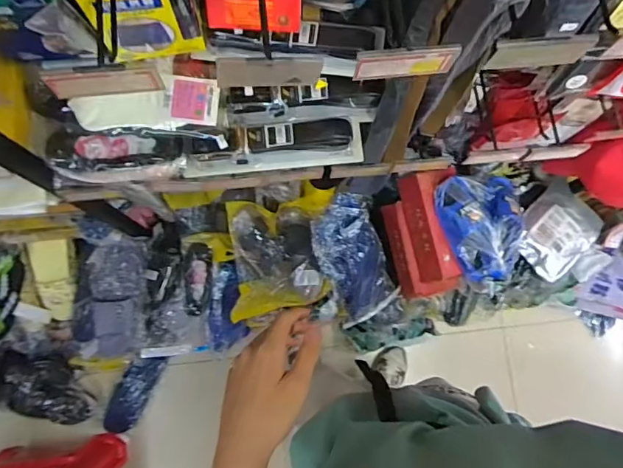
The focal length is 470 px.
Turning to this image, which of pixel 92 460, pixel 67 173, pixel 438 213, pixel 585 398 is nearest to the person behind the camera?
pixel 67 173

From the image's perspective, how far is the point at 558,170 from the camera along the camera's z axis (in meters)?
1.321

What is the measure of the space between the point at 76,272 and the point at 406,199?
3.065ft

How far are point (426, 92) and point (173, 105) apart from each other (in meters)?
0.389

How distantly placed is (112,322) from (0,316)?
33.0 centimetres

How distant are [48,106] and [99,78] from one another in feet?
1.368

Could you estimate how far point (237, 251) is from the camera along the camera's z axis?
1.254m

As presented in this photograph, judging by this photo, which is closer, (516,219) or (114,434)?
(516,219)

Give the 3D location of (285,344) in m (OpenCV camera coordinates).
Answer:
(-0.025, 0.105, 0.445)

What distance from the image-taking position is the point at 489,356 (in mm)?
1675

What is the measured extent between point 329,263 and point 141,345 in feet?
1.810

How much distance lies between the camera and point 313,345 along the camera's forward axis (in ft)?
1.462

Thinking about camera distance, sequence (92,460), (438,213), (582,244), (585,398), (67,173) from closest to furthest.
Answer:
(67,173) → (438,213) → (582,244) → (92,460) → (585,398)

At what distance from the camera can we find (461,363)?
1.689 m

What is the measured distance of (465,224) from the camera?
1.121 metres

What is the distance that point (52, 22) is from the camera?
1.907 ft

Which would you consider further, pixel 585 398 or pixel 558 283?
pixel 585 398

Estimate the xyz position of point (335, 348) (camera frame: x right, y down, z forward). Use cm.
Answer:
(8.5, 40.0, 163.1)

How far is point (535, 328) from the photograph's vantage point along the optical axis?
5.497 ft

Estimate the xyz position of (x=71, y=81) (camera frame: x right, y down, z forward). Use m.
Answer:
(-0.218, -0.138, 0.425)

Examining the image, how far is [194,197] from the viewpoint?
122.9 cm

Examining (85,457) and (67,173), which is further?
(85,457)

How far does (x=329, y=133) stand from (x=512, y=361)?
4.255ft
